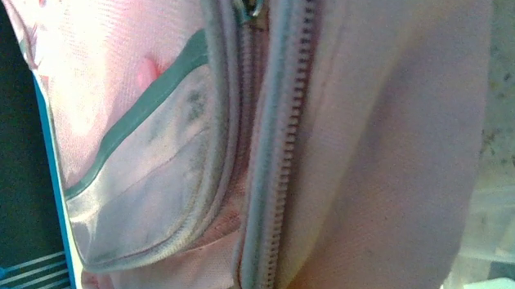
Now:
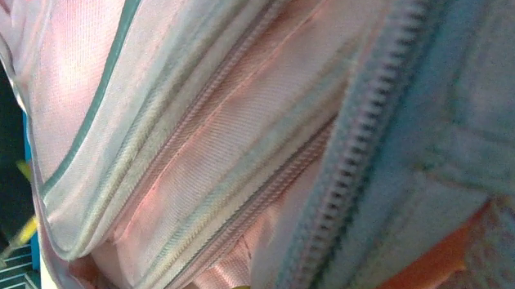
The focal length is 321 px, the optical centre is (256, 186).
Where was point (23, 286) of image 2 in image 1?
out of view
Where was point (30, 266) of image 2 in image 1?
out of view
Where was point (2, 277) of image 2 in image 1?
out of view
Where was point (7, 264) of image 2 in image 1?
out of view
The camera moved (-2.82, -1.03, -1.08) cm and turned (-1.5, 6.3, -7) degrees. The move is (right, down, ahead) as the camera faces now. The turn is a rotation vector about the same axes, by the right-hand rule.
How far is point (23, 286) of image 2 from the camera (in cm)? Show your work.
In image 1: out of view, so can't triangulate
Depth ≈ 57.1 cm
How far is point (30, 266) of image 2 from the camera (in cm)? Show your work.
In image 1: out of view, so can't triangulate
Depth ≈ 56.6 cm
